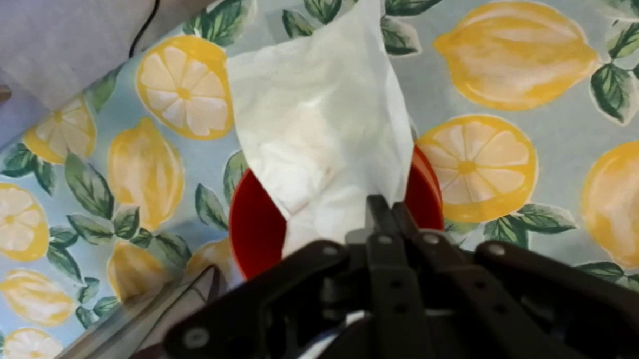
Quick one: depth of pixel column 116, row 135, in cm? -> Roughly 30.7 cm from the viewpoint.
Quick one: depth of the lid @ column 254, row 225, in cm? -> Roughly 24.6 cm from the viewpoint.
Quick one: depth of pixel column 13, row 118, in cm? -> Roughly 125.2 cm from the viewpoint.
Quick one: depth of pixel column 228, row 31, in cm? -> Roughly 26.4 cm from the viewpoint.
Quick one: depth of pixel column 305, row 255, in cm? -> Roughly 11.7 cm from the viewpoint.
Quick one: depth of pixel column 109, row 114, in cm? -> Roughly 30.1 cm from the viewpoint.
